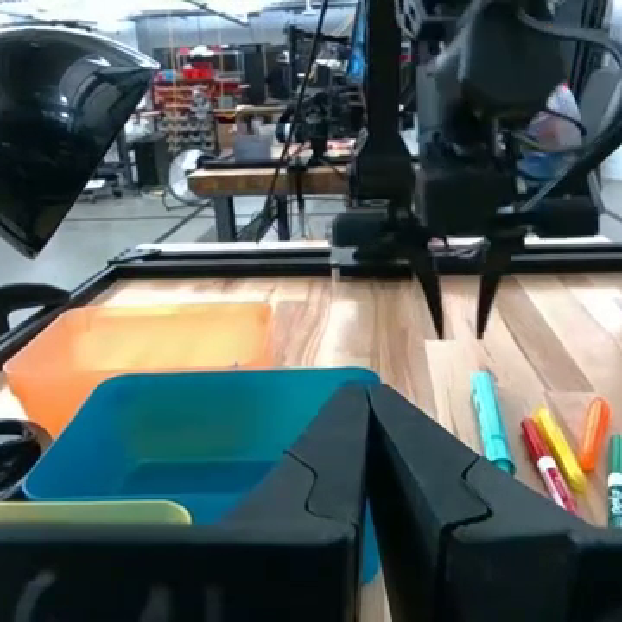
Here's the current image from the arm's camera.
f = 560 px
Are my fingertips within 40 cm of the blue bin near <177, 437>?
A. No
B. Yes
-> B
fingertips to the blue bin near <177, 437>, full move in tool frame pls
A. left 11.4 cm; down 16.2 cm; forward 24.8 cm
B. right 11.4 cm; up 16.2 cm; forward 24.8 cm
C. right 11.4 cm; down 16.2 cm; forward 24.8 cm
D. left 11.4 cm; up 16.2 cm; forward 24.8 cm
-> A
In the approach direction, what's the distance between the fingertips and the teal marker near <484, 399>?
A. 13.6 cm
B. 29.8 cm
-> B
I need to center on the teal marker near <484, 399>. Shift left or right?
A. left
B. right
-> B
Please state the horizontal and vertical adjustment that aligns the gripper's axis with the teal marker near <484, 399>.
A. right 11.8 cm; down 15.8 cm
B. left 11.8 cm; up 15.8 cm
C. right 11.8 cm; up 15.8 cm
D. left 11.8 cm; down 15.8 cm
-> A
